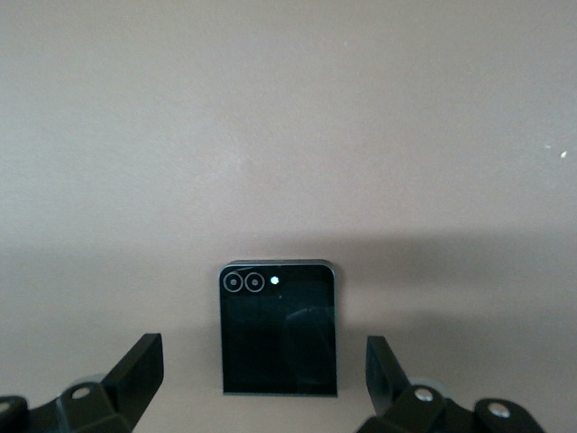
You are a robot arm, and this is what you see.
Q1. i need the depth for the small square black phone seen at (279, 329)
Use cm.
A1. 22.0 cm.

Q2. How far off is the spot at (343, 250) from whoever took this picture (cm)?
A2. 22.4 cm.

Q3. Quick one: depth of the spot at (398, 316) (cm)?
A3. 22.2 cm.

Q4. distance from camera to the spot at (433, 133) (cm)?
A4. 21.6 cm.

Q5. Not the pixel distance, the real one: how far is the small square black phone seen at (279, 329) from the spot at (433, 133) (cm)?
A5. 15.7 cm.

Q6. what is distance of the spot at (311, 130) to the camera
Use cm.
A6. 22.4 cm.

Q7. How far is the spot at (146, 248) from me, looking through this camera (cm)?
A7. 23.8 cm.

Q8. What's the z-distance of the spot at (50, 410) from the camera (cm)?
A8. 10.4 cm.

